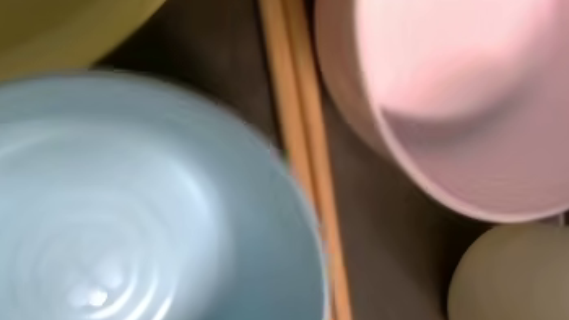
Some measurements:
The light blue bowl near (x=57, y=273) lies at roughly 15 cm from the camera.
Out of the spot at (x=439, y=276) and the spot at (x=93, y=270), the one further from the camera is the spot at (x=439, y=276).
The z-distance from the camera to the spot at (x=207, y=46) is 16 cm.
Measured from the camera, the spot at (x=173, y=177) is 16 cm away.
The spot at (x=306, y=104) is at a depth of 18 cm.
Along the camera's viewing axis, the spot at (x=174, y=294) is 17 cm out.
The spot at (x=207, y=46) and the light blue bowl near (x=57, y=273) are 8 cm apart.
